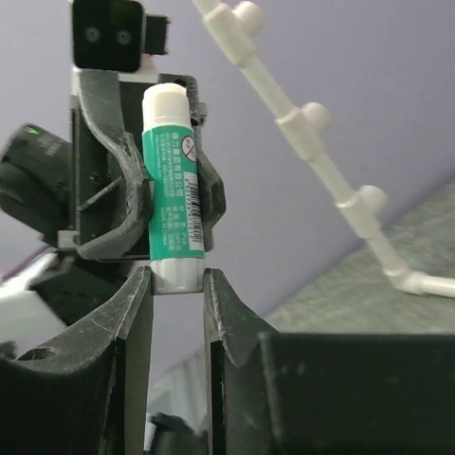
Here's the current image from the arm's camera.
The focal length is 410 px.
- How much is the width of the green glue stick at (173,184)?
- 1.6 centimeters
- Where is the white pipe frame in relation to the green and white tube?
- The white pipe frame is to the right of the green and white tube.
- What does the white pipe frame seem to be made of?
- White plastic
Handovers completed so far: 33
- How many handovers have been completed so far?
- 33 handovers
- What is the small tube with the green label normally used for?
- It is normally used for sticking paper and other light materials together.
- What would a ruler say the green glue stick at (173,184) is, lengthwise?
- 7.8 centimeters
